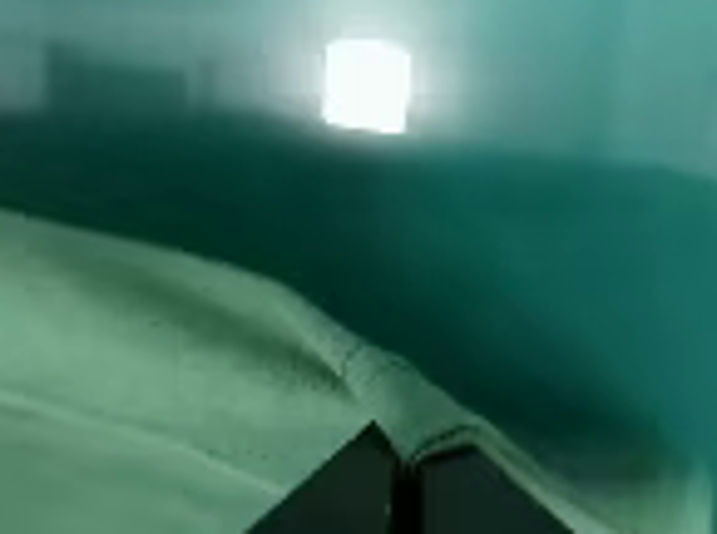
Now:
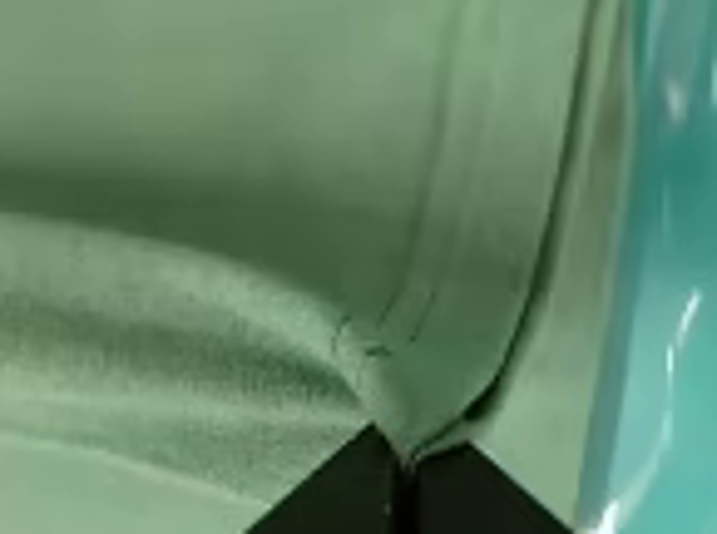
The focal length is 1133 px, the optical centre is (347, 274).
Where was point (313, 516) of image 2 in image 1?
on the gripper
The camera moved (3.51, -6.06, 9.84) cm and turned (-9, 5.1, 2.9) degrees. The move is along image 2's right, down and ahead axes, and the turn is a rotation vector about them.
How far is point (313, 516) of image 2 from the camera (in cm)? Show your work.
Same point in image 1: it moves with the camera, so can't triangulate
Depth ≈ 12.8 cm
